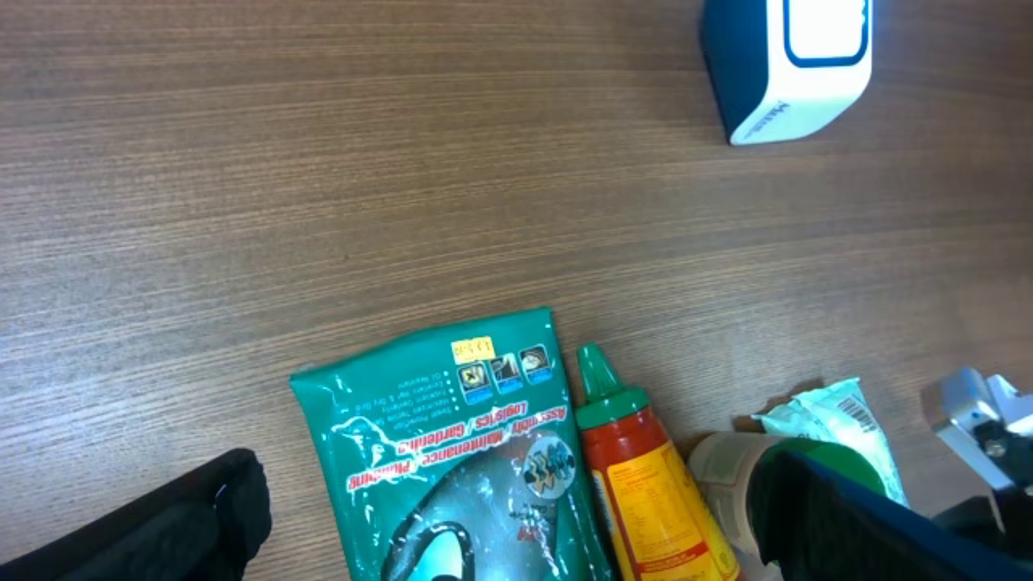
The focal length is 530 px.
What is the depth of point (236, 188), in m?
0.273
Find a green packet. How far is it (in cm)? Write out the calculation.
Pixel: (439, 413)
Edges: (332, 499), (576, 440)
Apparent size = √((576 − 332)² + (499 − 440)²) = 251 px
Real size ≈ 12.7 cm
Depth = focal length × real size / apparent size = 530 × 12.7 / 251 = 26.8 cm
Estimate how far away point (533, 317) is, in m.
0.293
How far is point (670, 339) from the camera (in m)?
0.331
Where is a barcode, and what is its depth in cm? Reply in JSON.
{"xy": [851, 405], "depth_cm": 35.3}
